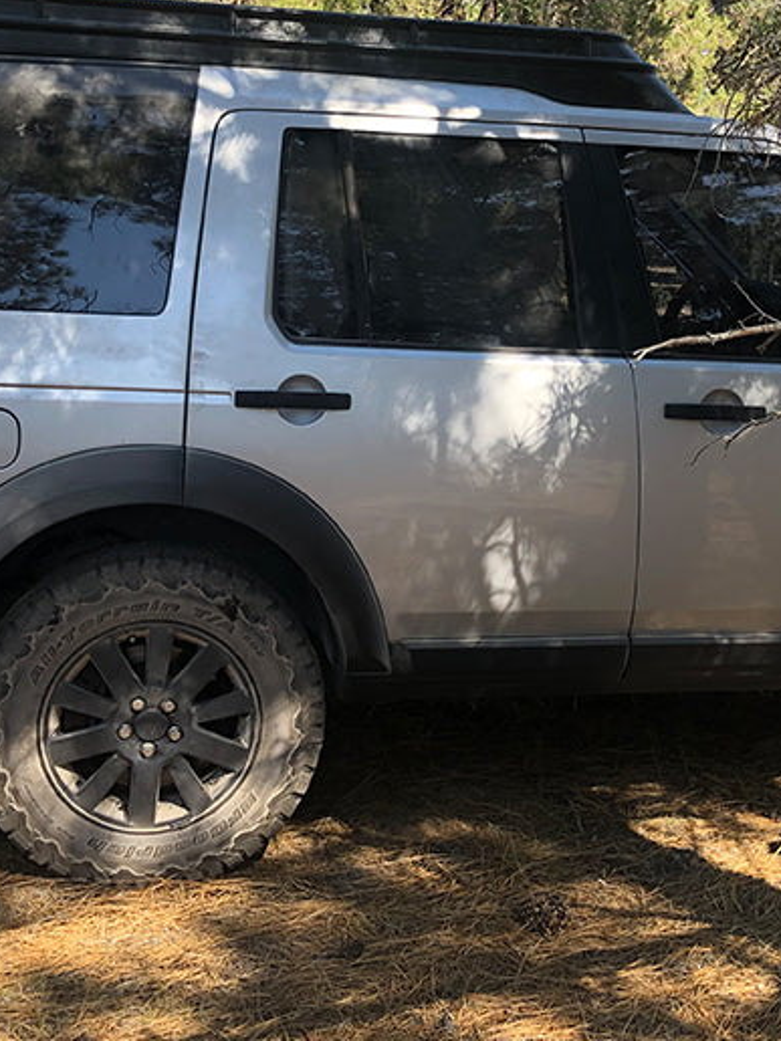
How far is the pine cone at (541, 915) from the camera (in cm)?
299.8
